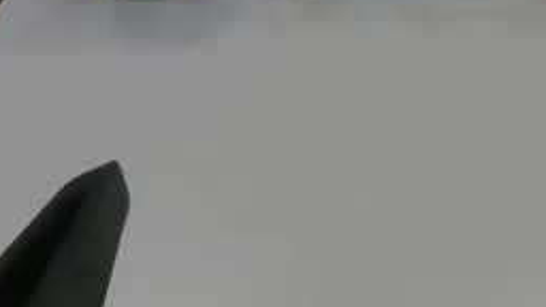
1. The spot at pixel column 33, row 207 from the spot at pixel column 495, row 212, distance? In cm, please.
21.9
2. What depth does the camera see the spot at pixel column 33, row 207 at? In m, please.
0.339
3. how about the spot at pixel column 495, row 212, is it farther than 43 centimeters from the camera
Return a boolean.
False
